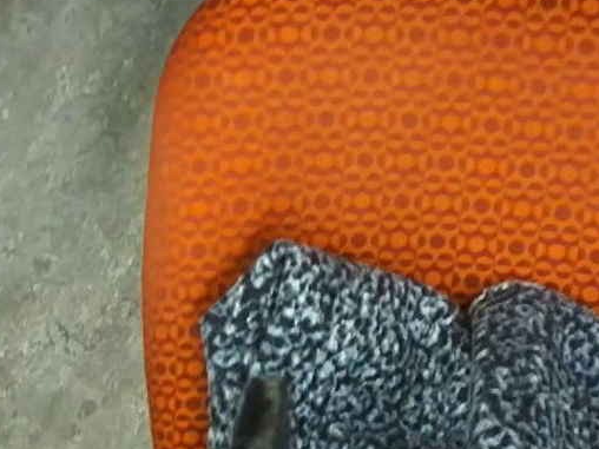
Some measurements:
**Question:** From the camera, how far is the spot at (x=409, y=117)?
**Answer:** 64.5 cm

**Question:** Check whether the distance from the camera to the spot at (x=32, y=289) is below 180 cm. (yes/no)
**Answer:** yes

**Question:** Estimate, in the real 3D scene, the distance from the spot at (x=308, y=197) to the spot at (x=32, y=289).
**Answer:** 70.8 cm

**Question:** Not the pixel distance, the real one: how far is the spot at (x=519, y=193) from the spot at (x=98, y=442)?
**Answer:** 85.5 cm

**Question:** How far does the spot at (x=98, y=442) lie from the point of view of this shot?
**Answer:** 127.2 cm

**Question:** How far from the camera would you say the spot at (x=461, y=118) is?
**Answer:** 64.0 cm

